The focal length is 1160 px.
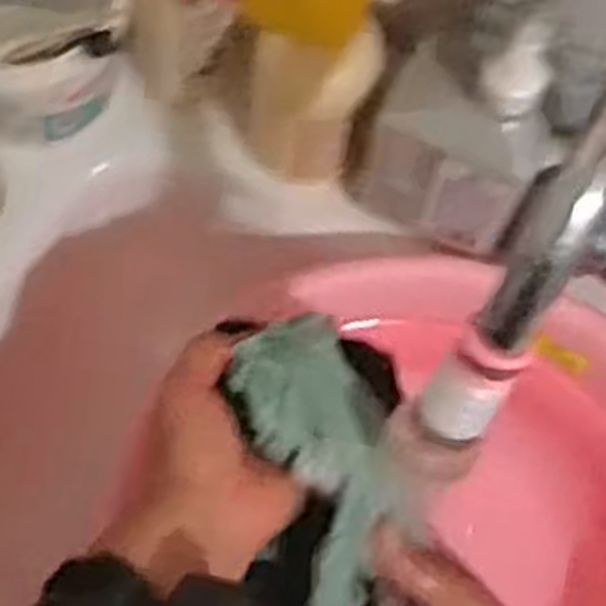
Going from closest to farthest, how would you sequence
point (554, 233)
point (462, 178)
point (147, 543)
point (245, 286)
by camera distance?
point (554, 233), point (147, 543), point (462, 178), point (245, 286)

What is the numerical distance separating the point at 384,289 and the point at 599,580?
23.2 cm

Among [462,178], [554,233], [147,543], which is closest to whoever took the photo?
[554,233]

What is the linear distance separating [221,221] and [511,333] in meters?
0.360

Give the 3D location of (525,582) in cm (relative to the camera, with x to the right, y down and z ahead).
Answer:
(15.2, 19.2, 80.8)

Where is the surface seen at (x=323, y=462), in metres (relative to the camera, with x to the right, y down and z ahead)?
(0.009, 0.075, 0.545)

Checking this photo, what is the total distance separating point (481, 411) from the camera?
48.5 centimetres

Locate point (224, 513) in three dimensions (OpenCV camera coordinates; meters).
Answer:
(-0.035, 0.095, 0.520)

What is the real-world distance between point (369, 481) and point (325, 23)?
20.8 cm

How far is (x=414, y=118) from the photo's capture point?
0.648 meters

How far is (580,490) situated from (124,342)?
0.315m

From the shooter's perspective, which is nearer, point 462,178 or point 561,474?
point 462,178

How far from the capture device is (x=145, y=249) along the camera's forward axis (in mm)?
776

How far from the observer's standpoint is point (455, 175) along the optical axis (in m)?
0.659

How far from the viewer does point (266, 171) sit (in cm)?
77.1

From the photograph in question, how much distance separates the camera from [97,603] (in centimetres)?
47.7

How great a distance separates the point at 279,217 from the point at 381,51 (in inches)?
6.07

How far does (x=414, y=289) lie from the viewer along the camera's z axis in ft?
2.357

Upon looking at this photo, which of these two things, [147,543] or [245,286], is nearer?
[147,543]

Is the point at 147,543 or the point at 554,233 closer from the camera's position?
the point at 554,233

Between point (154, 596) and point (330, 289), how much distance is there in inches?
11.42

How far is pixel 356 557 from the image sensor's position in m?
0.551

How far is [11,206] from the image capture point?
74.1 cm
